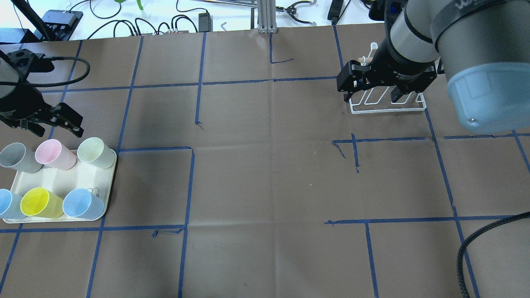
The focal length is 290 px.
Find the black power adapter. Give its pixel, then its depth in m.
(205, 20), 1.216 m
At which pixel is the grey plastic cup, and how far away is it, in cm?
(15, 156), 85.6 cm
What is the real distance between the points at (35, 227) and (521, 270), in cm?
129.0
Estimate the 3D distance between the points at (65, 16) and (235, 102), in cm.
92.5
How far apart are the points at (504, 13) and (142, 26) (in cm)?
128.2
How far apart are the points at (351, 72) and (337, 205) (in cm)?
44.4
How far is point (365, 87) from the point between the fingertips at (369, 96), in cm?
7.4
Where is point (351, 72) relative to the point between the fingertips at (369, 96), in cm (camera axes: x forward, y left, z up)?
-10.0, 6.4, 1.9
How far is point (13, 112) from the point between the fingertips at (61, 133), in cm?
14.1
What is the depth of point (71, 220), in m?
0.807
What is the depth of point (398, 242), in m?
0.748
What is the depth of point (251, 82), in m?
0.987
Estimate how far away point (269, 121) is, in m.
0.921
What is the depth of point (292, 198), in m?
0.812
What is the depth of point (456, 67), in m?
0.266
